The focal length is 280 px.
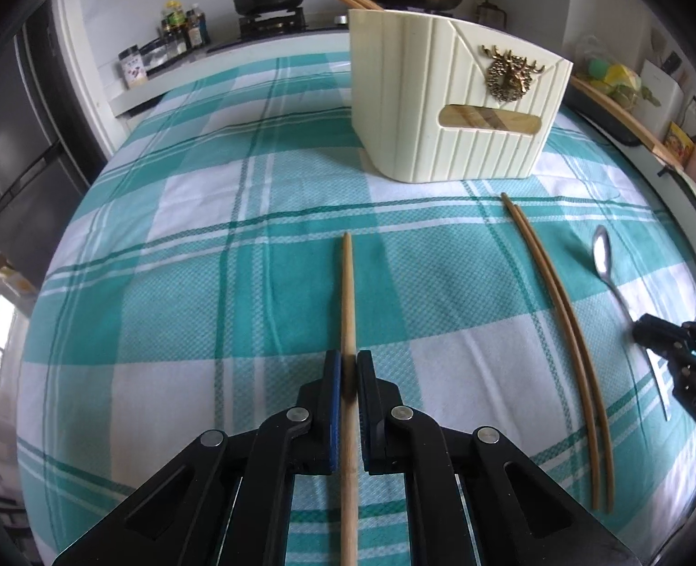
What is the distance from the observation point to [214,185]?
0.204m

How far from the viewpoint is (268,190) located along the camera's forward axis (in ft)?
0.643

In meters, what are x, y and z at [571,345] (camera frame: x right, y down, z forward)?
(0.133, 0.036, 0.123)

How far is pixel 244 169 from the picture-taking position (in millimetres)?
213

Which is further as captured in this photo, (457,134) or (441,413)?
(457,134)

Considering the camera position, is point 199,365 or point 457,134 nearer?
point 199,365

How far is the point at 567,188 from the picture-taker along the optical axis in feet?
0.674

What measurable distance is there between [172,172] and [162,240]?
4.02 inches

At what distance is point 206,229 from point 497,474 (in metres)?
0.206

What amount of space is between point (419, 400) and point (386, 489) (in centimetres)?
4.4

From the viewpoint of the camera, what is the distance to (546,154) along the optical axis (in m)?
0.238

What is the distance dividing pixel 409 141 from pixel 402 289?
10.0 cm

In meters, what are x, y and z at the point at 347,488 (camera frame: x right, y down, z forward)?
(0.000, 0.084, 0.092)

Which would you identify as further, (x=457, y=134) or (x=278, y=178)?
(x=278, y=178)

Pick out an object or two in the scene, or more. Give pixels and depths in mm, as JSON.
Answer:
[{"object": "single pale chopstick", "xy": [347, 296], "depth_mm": 143}, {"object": "checked cloth", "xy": [213, 260], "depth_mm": 162}]

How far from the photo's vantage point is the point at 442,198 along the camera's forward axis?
0.612 ft

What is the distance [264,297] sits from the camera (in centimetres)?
14.7

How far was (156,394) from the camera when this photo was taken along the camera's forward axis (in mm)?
116
